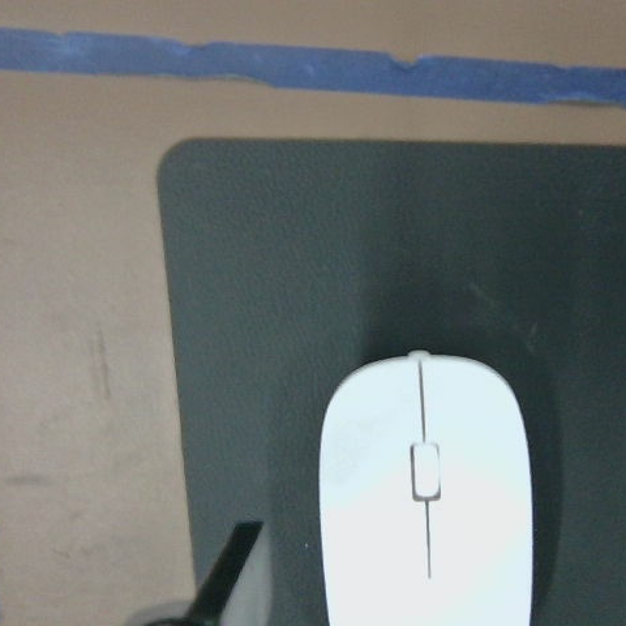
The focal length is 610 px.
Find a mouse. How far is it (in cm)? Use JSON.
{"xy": [425, 481], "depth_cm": 15.9}
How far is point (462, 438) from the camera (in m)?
0.16
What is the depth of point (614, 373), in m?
0.17
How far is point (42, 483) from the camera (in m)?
0.18
